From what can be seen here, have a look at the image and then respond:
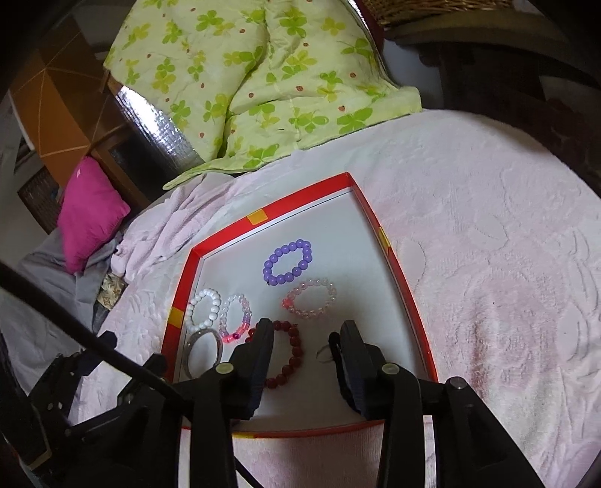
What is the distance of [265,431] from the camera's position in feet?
0.49

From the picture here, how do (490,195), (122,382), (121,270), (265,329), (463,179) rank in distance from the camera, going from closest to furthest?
(265,329) < (490,195) < (463,179) < (122,382) < (121,270)

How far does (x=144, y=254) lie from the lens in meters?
0.50

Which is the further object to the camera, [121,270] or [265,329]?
[121,270]

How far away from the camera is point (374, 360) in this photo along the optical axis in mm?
85

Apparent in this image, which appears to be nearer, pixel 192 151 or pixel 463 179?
pixel 463 179

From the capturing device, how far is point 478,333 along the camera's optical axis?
13.2 centimetres

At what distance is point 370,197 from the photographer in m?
0.27

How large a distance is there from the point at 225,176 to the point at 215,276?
37.5 centimetres

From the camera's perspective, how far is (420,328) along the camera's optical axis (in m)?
0.13

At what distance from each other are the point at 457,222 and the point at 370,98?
51.4cm

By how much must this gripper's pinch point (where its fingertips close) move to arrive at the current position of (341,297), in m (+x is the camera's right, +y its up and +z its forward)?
(0.031, 0.008, 0.068)

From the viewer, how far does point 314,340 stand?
183mm

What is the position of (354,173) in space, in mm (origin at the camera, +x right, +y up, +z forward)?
(75, 137, 325)

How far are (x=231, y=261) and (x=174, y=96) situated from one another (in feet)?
2.50

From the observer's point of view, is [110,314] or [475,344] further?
[110,314]

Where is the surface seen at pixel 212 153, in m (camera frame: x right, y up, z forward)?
(-0.331, 0.397, 0.707)

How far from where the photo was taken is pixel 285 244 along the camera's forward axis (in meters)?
0.27

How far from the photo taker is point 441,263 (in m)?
0.18

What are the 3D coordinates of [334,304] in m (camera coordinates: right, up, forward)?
(0.025, -0.035, 0.196)

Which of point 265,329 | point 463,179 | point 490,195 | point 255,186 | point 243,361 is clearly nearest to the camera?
point 243,361

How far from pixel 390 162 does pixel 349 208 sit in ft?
0.41

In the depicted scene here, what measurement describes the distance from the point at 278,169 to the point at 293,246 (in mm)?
284

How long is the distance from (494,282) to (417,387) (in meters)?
0.15

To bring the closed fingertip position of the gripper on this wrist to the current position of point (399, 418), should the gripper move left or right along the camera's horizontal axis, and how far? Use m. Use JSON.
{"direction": "right", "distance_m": 0.027}

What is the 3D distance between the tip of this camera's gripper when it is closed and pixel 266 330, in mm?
28

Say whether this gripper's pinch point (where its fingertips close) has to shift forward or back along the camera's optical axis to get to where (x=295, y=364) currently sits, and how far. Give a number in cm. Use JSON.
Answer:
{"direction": "forward", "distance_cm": 4.5}
